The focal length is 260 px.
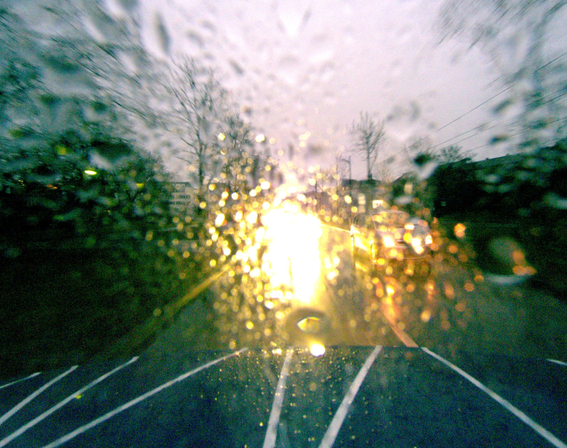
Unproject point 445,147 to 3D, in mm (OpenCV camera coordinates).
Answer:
(28722, -13535, 44765)

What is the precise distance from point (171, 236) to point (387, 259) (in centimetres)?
1485

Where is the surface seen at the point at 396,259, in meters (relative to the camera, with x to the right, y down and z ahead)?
(3.48, 1.08, 7.92)

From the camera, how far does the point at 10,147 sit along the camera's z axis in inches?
1026

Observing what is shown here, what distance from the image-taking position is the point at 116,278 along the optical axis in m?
6.40

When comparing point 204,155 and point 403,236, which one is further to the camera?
point 204,155

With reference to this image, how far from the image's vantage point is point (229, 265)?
859cm

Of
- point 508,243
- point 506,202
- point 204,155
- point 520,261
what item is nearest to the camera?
point 520,261

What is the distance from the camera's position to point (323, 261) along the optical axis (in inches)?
353

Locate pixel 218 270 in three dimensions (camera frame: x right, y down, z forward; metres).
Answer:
(-1.89, 1.34, 7.71)

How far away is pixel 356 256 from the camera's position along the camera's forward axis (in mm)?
9503

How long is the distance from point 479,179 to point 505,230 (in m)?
28.6

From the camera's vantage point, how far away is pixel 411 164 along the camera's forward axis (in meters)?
29.1

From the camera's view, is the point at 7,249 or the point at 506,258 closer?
the point at 506,258

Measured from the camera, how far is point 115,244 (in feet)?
47.5

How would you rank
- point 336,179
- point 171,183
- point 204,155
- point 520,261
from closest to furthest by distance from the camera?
point 520,261
point 204,155
point 336,179
point 171,183

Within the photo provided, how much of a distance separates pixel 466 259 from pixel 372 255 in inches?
105

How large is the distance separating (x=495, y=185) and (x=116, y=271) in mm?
48055

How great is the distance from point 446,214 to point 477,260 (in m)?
42.0

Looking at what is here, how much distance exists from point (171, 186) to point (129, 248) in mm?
35715

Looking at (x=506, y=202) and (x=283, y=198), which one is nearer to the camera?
(x=283, y=198)

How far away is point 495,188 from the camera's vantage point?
34.3 meters

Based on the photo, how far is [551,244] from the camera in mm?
10372
